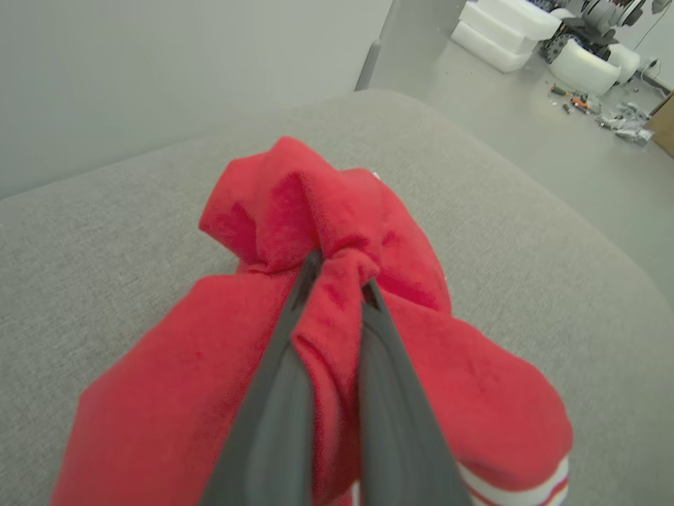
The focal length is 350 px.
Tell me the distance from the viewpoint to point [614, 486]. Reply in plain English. As far as I can tell, point [614, 486] is 0.8 feet from the camera.
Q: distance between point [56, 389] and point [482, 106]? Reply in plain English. The estimated distance from point [482, 106] to point [56, 389] is 5.9 feet.
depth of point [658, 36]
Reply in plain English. Point [658, 36] appears at a camera distance of 7.8 feet.
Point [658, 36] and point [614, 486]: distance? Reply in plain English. In the real scene, point [658, 36] and point [614, 486] are separated by 11.5 feet, point to point.
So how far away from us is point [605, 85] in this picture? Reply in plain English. The camera's distance to point [605, 85] comes out to 6.4 feet.
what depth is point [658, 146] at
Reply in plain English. Relative to the camera, point [658, 146] sits at a depth of 6.2 feet.
